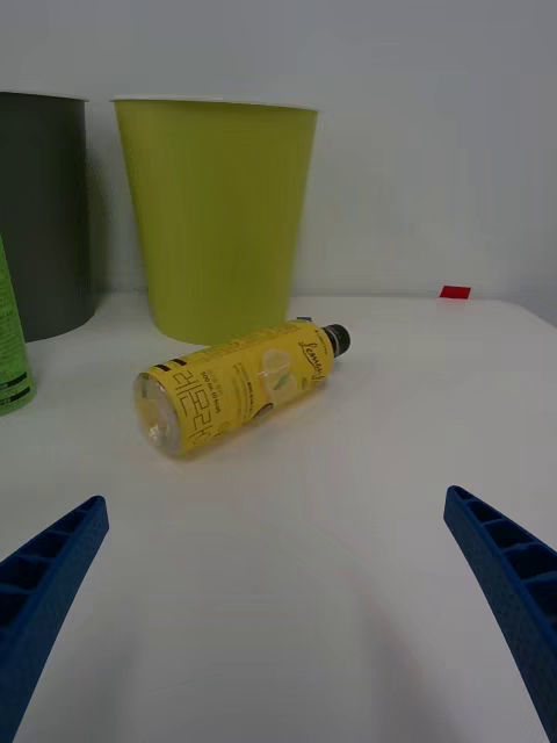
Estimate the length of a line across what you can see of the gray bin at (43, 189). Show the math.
True size ≈ 22.7 cm
Edge pixels: (39, 94), (49, 336)
Size in the image = √((49 - 39)² + (336 - 94)²) = 242 px
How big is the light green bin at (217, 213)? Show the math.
True size ≈ 22.7 cm
Edge pixels: (202, 342), (215, 103)
Size in the image = √((215 - 202)² + (342 - 103)²) = 239 px
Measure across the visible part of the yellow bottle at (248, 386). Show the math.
True size ≈ 5.7 cm
Edge pixels: (228, 343), (261, 413)
Size in the image = √((261 - 228)² + (413 - 343)²) = 77 px
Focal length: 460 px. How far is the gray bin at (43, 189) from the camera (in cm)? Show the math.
Distance = focal length · true size / size in the image = 460 · 22.7 / 242 = 43.1 cm
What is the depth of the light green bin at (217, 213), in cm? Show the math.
Distance = focal length · true size / size in the image = 460 · 22.7 / 239 = 43.7 cm
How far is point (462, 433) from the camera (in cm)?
37.0
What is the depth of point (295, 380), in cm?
36.2
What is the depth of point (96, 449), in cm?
32.8
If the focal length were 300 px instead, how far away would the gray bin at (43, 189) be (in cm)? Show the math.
Distance = focal length · true size / size in the image = 300 · 22.7 / 242 = 28.1 cm
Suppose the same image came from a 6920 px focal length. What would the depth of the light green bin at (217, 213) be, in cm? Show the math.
Distance = focal length · true size / size in the image = 6920 · 22.7 / 239 = 657.3 cm
